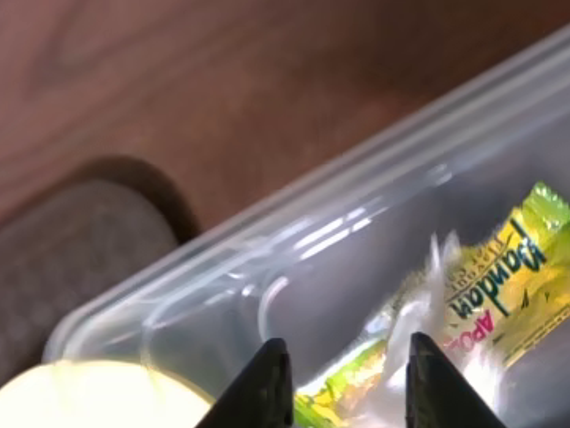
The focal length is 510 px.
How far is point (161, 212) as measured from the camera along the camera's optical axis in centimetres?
26.0

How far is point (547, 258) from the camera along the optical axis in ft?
0.58

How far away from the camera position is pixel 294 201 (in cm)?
23.5

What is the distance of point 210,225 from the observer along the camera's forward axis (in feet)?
0.83

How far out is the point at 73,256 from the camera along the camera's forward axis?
0.905 ft

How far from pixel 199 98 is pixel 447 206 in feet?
0.42

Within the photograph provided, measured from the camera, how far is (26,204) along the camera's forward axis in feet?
0.96

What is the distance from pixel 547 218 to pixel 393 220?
0.207 ft

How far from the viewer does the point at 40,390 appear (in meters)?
0.27

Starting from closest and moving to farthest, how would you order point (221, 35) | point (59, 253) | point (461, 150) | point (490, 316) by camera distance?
point (490, 316) < point (461, 150) < point (221, 35) < point (59, 253)

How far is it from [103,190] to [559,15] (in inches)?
8.80

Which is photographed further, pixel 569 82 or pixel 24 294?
pixel 24 294

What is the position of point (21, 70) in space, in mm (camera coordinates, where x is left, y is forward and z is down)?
(143, 292, -79)

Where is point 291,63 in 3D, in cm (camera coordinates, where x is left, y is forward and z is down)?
(-0.4, 23.7, -7.0)

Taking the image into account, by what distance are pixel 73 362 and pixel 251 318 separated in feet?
0.31

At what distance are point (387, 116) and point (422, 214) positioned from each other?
0.05 meters

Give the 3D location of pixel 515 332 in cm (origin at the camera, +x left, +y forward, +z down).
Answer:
(-8.4, 18.1, 4.3)

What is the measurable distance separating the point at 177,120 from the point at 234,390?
0.656 feet

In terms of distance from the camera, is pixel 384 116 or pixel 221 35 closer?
pixel 384 116

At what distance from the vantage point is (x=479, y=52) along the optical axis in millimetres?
206

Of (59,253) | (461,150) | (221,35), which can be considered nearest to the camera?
(461,150)

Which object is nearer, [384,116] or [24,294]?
[384,116]

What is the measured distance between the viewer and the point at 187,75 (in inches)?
10.08
